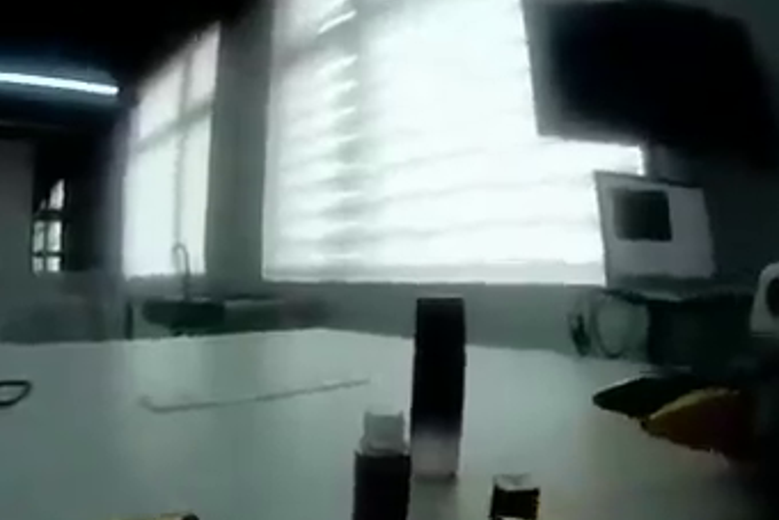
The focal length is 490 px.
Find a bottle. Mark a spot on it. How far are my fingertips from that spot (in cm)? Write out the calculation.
Where the fingertips would meet: pixel (314, 506), depth ≈ 12.4 cm
Bottle: pixel (381, 466), depth ≈ 20.7 cm
Forward = object depth - fingertip depth = 20.7 - 12.4 = 8.3 cm
Right of the fingertips ≈ 2.8 cm
Down from the fingertips ≈ 1.5 cm
Total distance = √(forward² + right² + down²) = √(8.3² + 2.8² + 1.5²) = 8.9 cm
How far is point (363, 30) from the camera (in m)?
1.88
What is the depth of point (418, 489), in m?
0.31
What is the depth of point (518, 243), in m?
1.42
